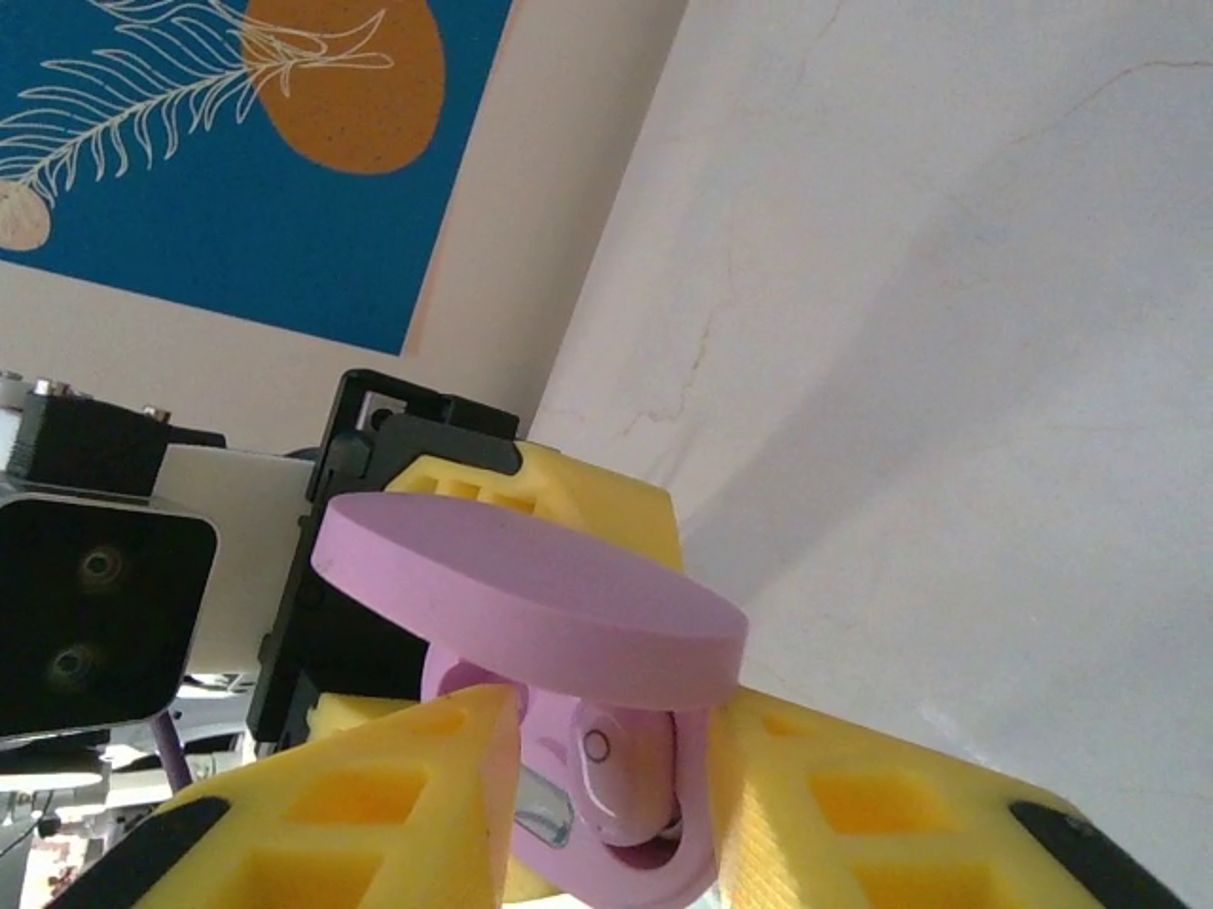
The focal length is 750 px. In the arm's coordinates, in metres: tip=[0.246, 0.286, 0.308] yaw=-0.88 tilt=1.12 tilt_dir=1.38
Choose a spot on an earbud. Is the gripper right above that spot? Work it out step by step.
Earbud: at (620, 756)
Spot straight below the gripper: (613, 720)
Offset right in the picture ≈ 0.000 m
Offset up in the picture ≈ -0.004 m
Picture right, in the arm's axes = (cos(yaw), sin(yaw)) = (cos(-0.88), sin(-0.88)) = (0.637, -0.771)
Picture up, in the arm's axes = (-sin(yaw), cos(yaw)) = (0.771, 0.637)
Move = offset right × picture right + offset up × picture up = 0.000 × (0.637, -0.771) + (-0.004) × (0.771, 0.637) = (-0.003, -0.003) m
New position = tip + move = (0.246, 0.286) + (-0.003, -0.003) = (0.243, 0.283) m
Length of the move = √((-0.003)² + (-0.003)²) = 0.004 m
Lined up (within 0.02 m)? 0.004 < 0.02, so yes
